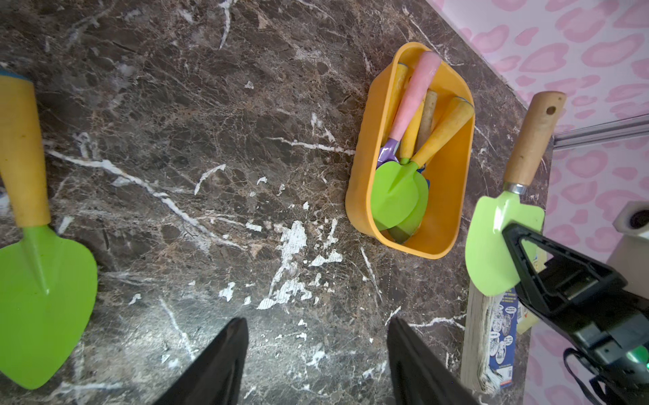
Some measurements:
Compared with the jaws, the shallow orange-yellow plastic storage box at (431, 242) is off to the right.
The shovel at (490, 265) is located 22.7 cm from the end effector's fingertips.
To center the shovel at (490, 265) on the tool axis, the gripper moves 17.9 cm to the right and 7.2 cm down.
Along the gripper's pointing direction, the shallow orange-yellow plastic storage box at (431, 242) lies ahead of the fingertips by 20.0 cm.
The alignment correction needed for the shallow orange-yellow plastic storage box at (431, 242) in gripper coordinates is 16.3 cm to the right and 10.6 cm down.
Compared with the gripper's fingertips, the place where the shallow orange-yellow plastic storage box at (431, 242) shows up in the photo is higher.
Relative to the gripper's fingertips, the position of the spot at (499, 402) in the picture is lower.
